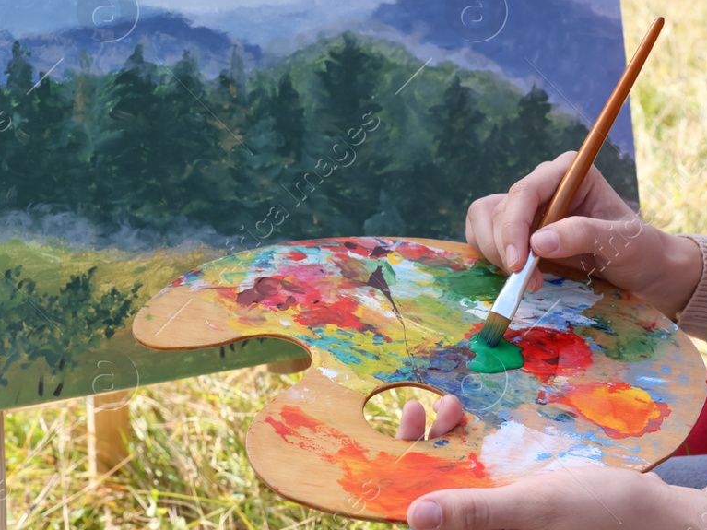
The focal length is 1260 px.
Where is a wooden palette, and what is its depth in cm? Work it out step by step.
Location: (425, 340)
Edges: (134, 331), (704, 397)
Apparent span = sqrt((704 - 134)^2 + (397 - 331)^2) = 574 px
Real span ≈ 35.6 cm
Depth = focal length * real span / apparent span = 1260 * 35.6 / 574 = 78.1 cm
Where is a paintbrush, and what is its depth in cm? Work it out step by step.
Location: (569, 190)
Edges: (486, 343), (660, 18)
Apparent span = sqrt((660 - 486)^2 + (343 - 18)^2) = 369 px
Real span ≈ 24.2 cm
Depth = focal length * real span / apparent span = 1260 * 24.2 / 369 = 82.6 cm
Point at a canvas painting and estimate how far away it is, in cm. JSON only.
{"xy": [136, 41], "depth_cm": 93.8}
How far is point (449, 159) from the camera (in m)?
1.05
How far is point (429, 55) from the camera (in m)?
1.04
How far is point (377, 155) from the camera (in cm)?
102.8
